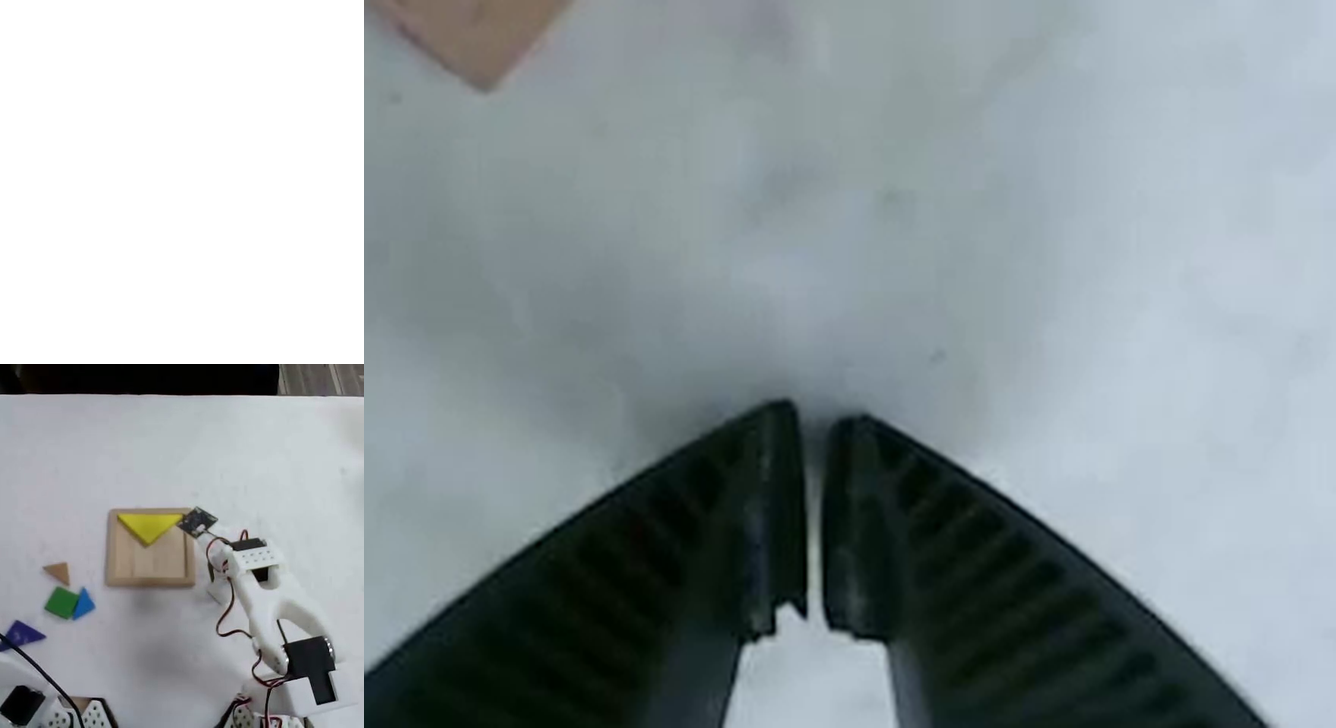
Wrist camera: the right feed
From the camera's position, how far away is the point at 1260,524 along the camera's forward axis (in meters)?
0.122

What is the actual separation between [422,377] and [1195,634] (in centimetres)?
6.9

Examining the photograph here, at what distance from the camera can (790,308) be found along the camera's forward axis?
11.3 centimetres

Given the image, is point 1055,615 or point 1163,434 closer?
point 1055,615

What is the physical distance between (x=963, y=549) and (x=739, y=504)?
0.017 m

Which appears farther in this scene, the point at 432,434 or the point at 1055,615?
the point at 432,434

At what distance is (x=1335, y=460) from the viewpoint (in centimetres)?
11.9

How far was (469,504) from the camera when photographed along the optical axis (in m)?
0.121

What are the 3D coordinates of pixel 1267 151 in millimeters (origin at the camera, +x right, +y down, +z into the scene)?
(32, -16, 107)

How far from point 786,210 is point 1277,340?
0.041 m

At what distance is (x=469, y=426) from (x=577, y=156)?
0.084 feet

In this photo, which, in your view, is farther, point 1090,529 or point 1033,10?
point 1090,529

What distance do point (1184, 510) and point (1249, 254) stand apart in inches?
0.93

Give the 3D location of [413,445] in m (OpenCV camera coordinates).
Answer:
(-0.036, 0.007, 0.119)

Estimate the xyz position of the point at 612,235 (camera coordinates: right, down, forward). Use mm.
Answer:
(-18, -10, 110)

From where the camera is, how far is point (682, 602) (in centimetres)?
9.7

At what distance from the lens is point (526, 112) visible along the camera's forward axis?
0.347ft

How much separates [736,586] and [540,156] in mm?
35

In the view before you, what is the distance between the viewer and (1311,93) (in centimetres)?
10.5

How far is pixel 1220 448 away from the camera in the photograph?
0.118m

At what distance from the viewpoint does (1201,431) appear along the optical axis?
0.118 meters
